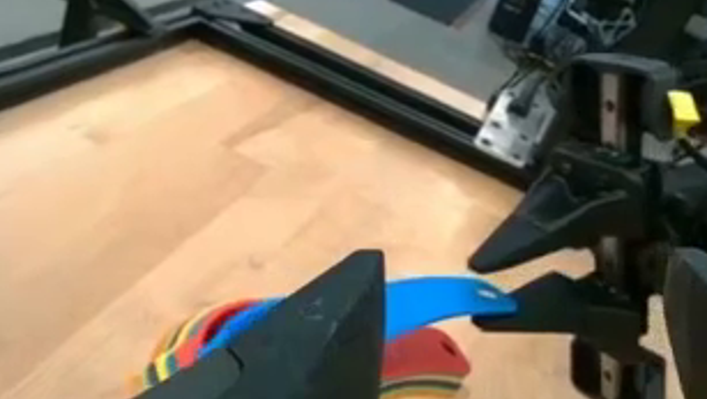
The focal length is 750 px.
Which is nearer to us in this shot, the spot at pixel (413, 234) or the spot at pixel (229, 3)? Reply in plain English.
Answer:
The spot at pixel (413, 234) is closer.
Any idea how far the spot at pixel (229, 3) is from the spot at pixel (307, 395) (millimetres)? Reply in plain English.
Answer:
It comes to 758 millimetres.
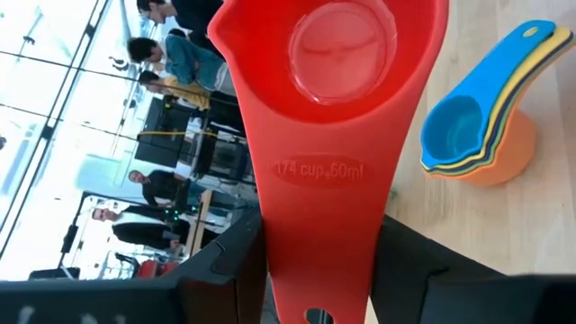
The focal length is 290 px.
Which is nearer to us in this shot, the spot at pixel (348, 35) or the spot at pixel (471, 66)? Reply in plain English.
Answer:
The spot at pixel (348, 35) is closer.
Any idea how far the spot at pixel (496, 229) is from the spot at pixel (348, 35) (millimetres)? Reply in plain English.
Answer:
It comes to 287 millimetres.
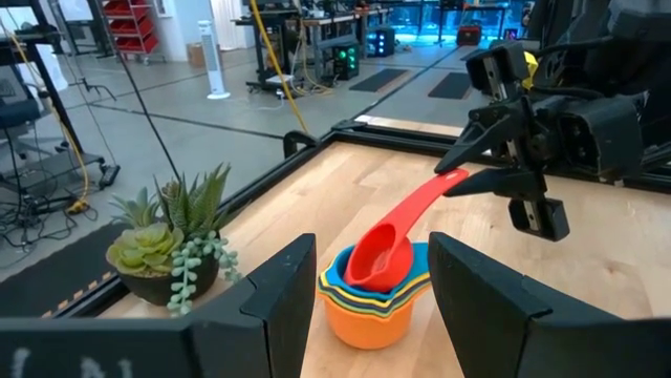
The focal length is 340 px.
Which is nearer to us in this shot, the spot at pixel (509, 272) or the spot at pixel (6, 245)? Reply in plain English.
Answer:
The spot at pixel (509, 272) is closer.
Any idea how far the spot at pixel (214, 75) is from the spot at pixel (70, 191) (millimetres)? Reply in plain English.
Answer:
It comes to 2567 millimetres.
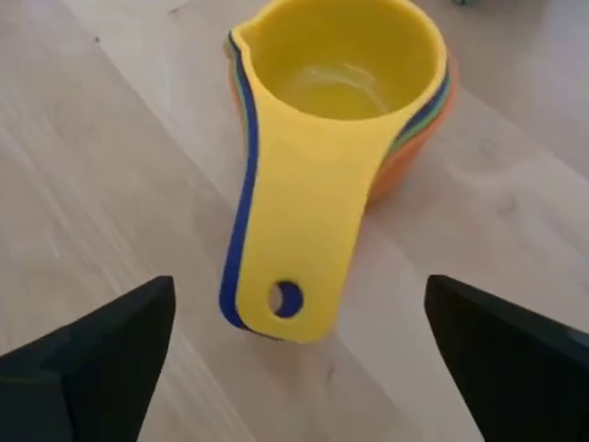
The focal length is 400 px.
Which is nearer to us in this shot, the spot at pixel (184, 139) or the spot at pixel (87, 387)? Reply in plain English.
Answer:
The spot at pixel (87, 387) is closer.
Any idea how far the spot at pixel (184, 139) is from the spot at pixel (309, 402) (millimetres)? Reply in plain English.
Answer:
It comes to 132 millimetres.
